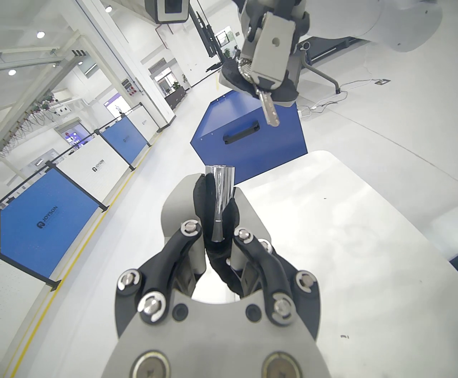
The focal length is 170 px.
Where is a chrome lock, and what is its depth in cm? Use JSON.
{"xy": [221, 194], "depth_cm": 10.8}
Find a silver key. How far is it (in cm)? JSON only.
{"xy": [269, 108], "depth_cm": 10.0}
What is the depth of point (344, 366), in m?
0.228
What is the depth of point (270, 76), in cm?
10.2
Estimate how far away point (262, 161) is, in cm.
69.3
